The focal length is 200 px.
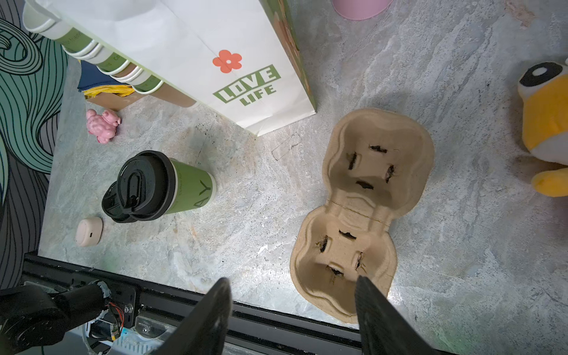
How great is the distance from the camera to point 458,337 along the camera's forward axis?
24.0 centimetres

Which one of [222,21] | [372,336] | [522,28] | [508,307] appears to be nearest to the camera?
[372,336]

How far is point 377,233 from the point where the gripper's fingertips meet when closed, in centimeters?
14.9

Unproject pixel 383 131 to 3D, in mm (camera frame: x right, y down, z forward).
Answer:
(103, -46, 225)

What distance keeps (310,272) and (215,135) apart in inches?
11.02

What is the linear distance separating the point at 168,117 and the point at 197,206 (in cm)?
20.9

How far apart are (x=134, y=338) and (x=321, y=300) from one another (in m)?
0.403

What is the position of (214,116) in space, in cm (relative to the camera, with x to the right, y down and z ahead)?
(-14.9, -10.5, 38.3)

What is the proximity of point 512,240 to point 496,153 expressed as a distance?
0.098 m

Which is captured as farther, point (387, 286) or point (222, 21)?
point (387, 286)

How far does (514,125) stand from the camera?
24.5cm

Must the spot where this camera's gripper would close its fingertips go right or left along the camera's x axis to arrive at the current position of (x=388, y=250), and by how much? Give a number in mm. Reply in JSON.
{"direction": "right", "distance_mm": 99}

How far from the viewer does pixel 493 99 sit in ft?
0.834

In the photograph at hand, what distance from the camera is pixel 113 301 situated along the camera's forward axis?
39.3cm

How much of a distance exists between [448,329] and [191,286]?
1.273 feet

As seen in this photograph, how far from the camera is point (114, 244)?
426mm

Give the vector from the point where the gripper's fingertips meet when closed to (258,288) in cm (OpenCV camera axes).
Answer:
(-5.3, 12.1, 22.6)

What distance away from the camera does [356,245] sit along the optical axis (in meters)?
0.250

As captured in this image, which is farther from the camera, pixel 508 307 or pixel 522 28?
pixel 522 28

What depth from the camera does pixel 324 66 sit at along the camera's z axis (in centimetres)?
32.7

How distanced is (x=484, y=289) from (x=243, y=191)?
0.347 metres

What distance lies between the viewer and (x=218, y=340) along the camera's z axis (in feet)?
0.249

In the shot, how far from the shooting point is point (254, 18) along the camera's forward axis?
14.9cm

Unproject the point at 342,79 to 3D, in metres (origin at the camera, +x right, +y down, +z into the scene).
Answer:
(0.079, -0.141, 0.315)

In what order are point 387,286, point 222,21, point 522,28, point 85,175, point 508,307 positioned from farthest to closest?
point 85,175 > point 522,28 > point 508,307 > point 387,286 > point 222,21

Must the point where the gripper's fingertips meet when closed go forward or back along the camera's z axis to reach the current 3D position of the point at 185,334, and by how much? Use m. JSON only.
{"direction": "back", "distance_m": 0.033}

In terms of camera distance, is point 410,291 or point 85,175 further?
point 85,175
